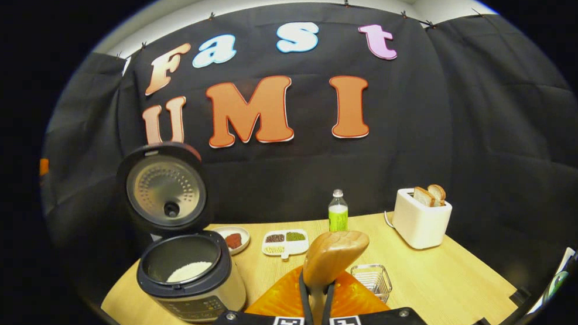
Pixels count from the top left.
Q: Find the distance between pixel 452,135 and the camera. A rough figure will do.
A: 69 centimeters
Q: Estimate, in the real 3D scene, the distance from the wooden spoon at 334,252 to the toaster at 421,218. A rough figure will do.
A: 49 centimeters
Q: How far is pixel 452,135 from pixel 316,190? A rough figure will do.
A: 80 centimeters
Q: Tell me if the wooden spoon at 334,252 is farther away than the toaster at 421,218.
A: no
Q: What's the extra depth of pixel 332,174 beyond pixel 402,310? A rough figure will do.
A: 73 centimeters
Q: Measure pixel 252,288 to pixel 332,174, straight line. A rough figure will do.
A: 59 centimeters
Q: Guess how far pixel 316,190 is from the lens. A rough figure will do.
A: 79 centimeters
